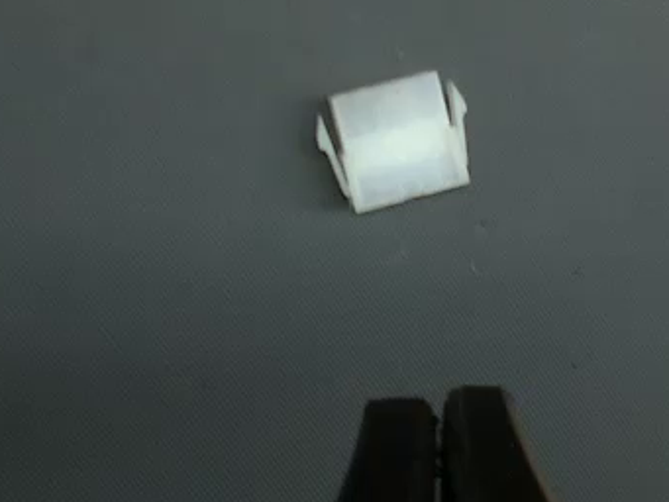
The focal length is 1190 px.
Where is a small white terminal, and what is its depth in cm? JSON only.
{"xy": [399, 144], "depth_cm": 24.1}
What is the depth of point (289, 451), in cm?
25.5
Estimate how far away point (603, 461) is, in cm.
26.6
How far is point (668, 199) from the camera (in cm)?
26.3
